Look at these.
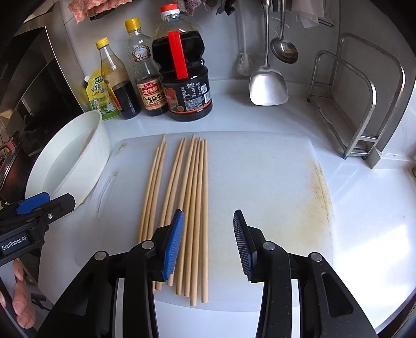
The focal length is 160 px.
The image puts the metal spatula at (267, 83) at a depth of 12.0 inches.
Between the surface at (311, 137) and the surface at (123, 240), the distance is 14.9 inches.
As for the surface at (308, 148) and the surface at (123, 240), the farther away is the surface at (308, 148).
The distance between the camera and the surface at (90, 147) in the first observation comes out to 8.9 inches.
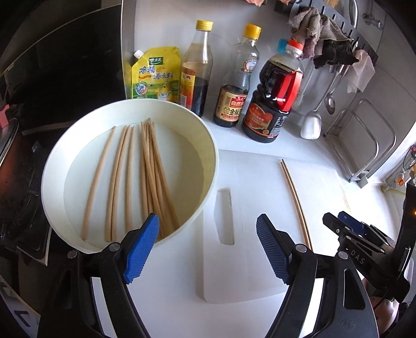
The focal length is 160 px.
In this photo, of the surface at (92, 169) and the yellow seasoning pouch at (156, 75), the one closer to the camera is the surface at (92, 169).
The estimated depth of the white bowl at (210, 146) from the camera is 9.4 inches.
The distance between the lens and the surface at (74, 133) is 8.5 inches.
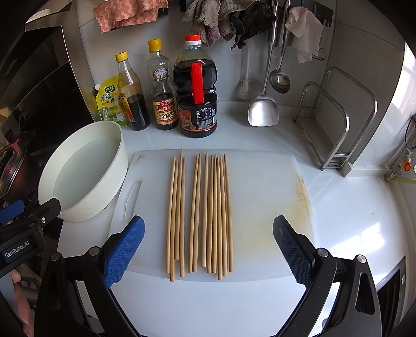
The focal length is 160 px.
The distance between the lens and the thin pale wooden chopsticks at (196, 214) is 10.5 inches.
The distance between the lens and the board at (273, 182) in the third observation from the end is 8.3 inches.
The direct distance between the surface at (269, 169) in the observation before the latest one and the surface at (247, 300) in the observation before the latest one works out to 9.6 inches.
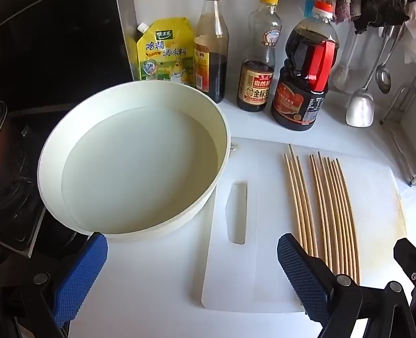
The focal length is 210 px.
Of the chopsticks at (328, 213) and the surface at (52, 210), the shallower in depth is the surface at (52, 210).
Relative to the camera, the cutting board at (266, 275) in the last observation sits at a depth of 9.3 inches.
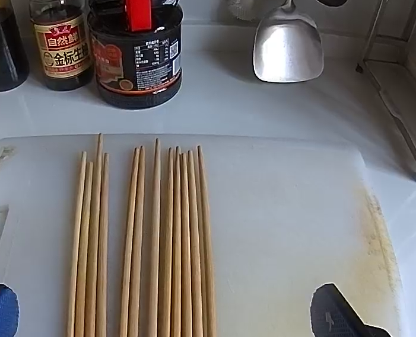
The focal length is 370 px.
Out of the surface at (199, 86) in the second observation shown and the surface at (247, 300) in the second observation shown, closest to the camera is the surface at (247, 300) in the second observation shown.
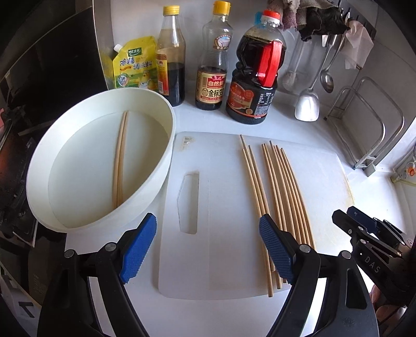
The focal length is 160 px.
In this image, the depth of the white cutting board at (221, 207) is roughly 8.6 inches.
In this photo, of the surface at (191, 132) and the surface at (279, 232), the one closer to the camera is the surface at (279, 232).
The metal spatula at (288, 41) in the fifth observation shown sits 16.4 inches from the camera.
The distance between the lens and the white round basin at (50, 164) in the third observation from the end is 10.6 inches.
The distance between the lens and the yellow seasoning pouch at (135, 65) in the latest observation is 11.8 inches.
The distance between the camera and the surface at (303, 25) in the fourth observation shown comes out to 10.5 inches.
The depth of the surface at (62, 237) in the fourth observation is 10.3 inches.
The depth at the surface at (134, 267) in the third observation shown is 8.5 inches.
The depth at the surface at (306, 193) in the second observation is 11.5 inches.
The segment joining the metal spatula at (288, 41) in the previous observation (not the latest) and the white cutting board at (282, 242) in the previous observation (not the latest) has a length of 9.8 inches.
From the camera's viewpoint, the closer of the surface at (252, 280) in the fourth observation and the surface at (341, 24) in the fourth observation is the surface at (252, 280) in the fourth observation.
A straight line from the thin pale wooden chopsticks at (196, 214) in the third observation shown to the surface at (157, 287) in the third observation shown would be 5.6 inches long.
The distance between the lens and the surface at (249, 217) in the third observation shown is 10.5 inches.
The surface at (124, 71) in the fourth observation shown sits 14.9 inches from the camera.
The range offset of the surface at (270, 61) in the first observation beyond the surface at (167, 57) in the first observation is 3.0 inches.
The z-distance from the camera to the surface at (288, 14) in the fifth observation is 16.0 inches.
